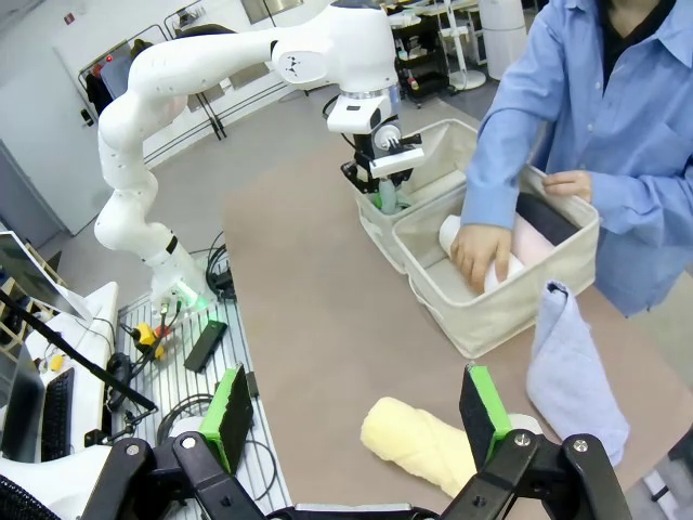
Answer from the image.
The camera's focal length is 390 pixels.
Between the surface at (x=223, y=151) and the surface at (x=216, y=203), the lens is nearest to the surface at (x=216, y=203).
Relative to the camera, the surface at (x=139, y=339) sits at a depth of 0.97 meters.
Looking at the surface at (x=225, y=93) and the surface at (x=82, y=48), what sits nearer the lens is the surface at (x=82, y=48).
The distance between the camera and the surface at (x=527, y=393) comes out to 0.51 meters.
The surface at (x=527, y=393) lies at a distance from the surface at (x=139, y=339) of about 0.95 meters.
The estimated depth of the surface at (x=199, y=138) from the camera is 4.09 meters.
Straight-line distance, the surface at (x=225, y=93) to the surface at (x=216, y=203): 1.74 meters.
